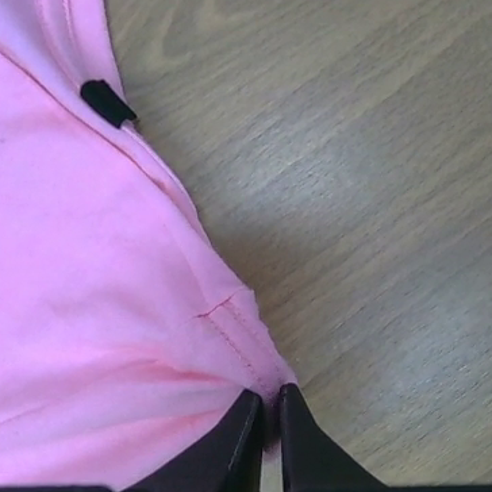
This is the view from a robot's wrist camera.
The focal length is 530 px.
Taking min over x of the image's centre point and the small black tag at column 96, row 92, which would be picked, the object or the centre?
the object
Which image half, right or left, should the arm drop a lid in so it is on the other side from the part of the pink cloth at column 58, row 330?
right
